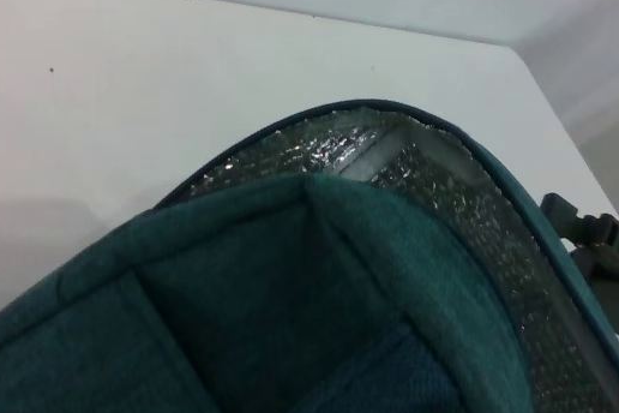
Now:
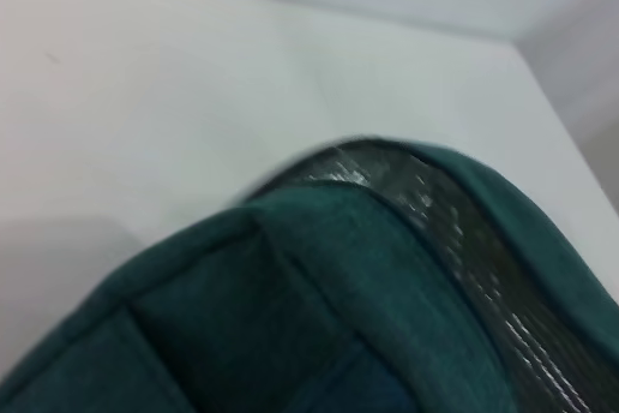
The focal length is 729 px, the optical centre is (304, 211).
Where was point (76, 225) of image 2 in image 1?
[71, 226]
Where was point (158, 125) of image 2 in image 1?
[153, 128]
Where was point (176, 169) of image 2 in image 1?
[171, 171]
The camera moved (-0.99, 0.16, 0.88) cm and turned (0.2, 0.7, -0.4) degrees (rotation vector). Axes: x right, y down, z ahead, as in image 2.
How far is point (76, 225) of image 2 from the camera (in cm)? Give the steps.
Match in image 1: (71, 226)
Lens distortion: small
Corrected for the turn = (71, 226) rotated by (-0.2, -0.7, 0.4) degrees = (61, 227)
Parallax in x = 61 − 76 = -15 px
Pixels from centre = 61 − 304 = -243 px
Depth = (focal length × move right − pixels from centre × move ahead) ÷ parallax = (729 × (-0.99) − (-243) × 0.88) ÷ (-15) = (-721.71 − (-213.84)) ÷ (-15) = -507.87 ÷ (-15) = 33.9 cm
